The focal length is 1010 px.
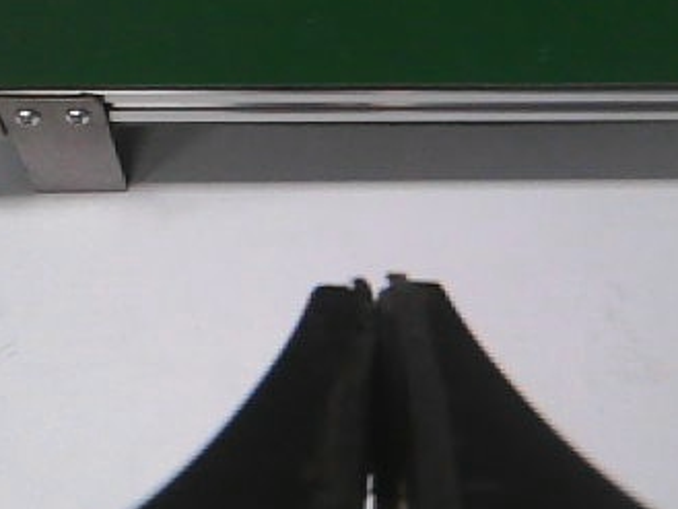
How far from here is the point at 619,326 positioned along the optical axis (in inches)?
14.75

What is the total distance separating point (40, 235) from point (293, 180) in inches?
3.75

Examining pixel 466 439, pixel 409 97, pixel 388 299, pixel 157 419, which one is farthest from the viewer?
pixel 157 419

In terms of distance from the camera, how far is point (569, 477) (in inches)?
3.06

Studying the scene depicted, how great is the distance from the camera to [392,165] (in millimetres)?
395

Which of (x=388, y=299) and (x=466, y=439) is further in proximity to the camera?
(x=388, y=299)

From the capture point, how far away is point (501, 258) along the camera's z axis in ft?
1.257

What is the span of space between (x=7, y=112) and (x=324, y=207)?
121mm

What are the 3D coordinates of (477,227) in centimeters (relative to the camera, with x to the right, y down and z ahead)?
(5.3, -1.0, 38.7)

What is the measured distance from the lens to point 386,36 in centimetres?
33.8

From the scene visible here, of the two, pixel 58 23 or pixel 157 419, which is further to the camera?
pixel 157 419

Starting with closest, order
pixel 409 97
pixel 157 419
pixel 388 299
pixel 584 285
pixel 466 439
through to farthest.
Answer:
pixel 466 439 → pixel 388 299 → pixel 409 97 → pixel 157 419 → pixel 584 285

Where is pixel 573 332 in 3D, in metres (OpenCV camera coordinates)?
(0.086, 0.028, 0.373)

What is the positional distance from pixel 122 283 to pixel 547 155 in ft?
0.560

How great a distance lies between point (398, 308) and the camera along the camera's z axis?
0.112m

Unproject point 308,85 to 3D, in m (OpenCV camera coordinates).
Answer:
(-0.010, -0.055, 0.329)

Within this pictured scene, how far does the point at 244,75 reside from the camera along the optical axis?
330mm

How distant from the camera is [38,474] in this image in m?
0.347

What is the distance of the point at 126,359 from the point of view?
36.3 cm

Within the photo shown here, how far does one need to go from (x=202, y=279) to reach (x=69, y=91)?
88mm

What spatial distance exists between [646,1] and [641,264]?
10.0 centimetres

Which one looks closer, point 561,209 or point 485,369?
point 485,369

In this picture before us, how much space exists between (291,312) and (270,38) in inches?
3.95
